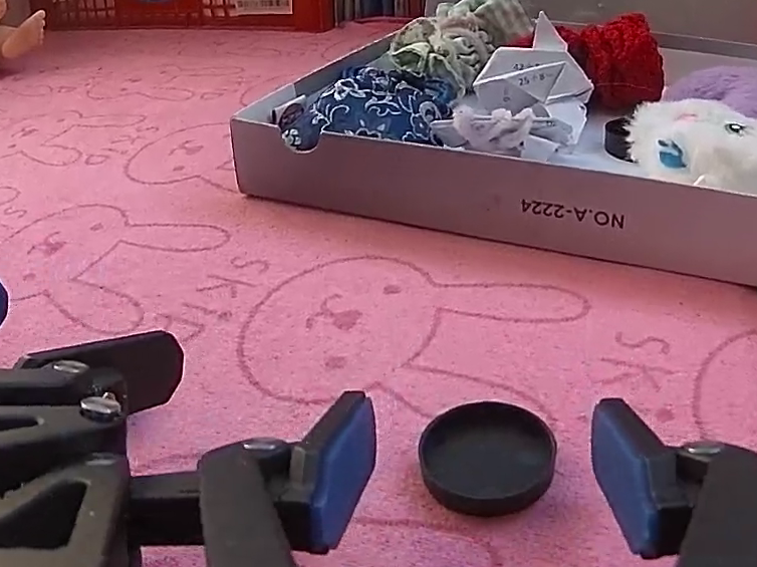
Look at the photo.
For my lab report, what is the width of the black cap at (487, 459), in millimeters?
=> 31 mm
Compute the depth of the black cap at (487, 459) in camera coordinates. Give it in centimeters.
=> 16.1 cm
